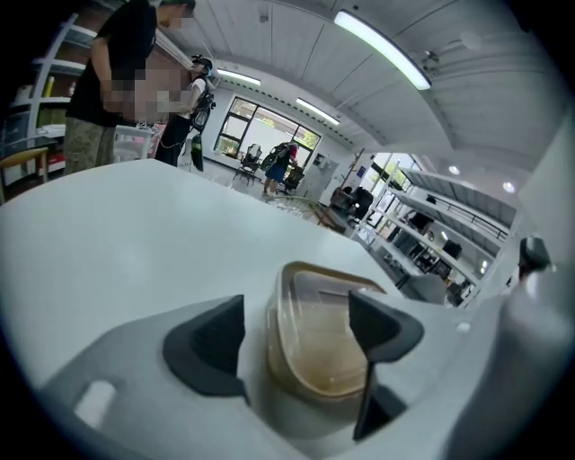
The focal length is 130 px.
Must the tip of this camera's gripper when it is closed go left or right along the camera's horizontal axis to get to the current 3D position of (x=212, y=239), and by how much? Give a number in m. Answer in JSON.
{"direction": "left", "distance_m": 0.159}

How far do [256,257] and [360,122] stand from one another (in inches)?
162.55

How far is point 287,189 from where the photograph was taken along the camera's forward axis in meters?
4.50

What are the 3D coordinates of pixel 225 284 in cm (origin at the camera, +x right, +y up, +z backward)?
(-9.7, -8.1, -17.7)

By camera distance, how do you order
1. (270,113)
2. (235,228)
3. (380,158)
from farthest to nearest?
(380,158) → (270,113) → (235,228)

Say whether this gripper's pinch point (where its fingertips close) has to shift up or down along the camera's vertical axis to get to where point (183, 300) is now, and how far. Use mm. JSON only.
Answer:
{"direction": "down", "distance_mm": 35}

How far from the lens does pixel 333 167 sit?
4524 millimetres

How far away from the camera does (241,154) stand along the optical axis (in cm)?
440.0

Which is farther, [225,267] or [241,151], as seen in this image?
[241,151]

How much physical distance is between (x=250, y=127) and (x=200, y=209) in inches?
208.91

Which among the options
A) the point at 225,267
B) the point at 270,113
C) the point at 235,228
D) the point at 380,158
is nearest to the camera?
the point at 225,267

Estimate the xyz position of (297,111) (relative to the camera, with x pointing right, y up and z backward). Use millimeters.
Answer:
(162, 4066, -3842)

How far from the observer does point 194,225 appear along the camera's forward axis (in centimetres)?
23.6

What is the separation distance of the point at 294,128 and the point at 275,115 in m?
0.81

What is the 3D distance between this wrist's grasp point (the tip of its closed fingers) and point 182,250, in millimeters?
200

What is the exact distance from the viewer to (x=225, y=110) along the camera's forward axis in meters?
3.46

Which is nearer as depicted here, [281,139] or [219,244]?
[219,244]

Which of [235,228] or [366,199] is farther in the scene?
[366,199]

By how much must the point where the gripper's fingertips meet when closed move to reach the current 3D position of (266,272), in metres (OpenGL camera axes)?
(-0.055, -0.024, -0.120)

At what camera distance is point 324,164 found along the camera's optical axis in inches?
175.84

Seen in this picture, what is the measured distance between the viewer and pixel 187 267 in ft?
0.54

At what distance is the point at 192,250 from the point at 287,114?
18.050 feet

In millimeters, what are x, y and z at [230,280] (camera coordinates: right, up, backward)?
(-94, -78, -186)

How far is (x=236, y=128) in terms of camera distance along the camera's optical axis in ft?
13.01

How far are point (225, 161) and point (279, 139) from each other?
207.5cm

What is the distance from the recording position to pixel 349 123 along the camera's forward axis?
3.21m

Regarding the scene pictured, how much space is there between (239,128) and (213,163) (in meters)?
1.53
